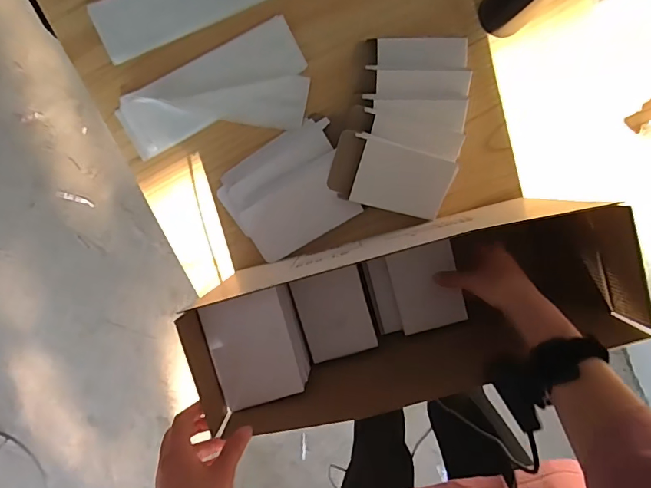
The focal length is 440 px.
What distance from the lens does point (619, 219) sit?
0.42 metres

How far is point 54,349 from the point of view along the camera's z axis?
124.8cm

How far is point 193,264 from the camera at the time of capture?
67.2 centimetres

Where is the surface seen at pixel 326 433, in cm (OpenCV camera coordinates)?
(0.4, 55.4, 129.9)

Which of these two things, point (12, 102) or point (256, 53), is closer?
point (256, 53)

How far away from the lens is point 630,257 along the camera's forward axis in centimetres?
41.9

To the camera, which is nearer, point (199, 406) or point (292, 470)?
point (199, 406)

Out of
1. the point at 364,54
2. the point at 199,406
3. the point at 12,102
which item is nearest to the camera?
the point at 199,406

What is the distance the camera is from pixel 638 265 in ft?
1.36

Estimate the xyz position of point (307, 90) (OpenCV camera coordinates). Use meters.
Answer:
(-0.025, -0.220, 0.636)

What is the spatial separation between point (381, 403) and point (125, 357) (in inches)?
42.14

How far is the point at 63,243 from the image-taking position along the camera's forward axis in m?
1.21

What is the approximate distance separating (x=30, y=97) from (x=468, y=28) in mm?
1140

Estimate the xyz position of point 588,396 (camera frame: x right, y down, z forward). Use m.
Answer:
(0.202, 0.117, 0.331)

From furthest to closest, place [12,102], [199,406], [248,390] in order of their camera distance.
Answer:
[12,102]
[248,390]
[199,406]

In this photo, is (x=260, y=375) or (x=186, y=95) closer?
(x=260, y=375)

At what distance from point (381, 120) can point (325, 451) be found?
1.05m

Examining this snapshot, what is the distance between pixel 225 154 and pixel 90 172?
2.383 ft

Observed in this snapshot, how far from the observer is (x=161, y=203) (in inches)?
26.28

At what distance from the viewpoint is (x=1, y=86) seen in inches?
47.81

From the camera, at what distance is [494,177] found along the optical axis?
65.4 centimetres

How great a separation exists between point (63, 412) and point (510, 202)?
1.29 metres

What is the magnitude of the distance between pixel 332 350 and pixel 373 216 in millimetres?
193
